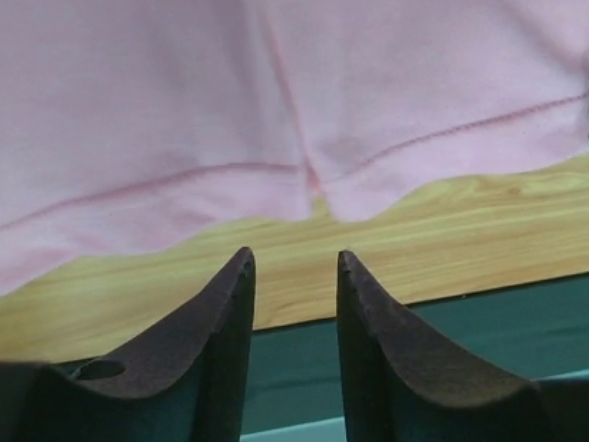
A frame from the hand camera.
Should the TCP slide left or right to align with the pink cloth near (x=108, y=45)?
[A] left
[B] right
A
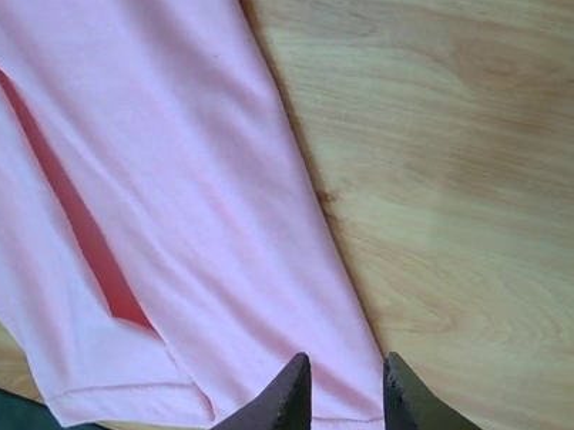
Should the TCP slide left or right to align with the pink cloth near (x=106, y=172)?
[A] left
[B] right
A
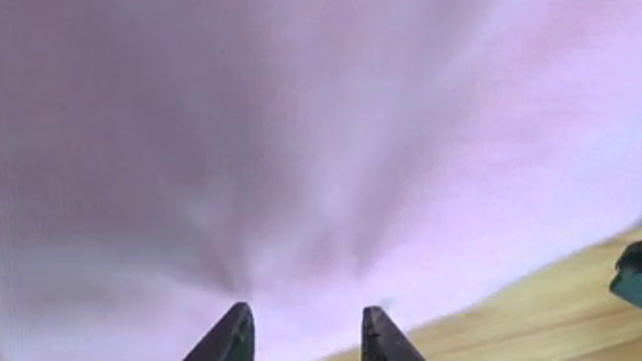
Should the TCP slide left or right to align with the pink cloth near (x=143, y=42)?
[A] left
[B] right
A
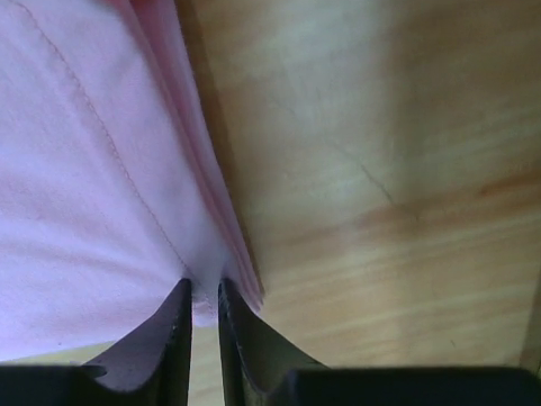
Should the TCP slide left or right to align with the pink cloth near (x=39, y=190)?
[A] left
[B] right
A
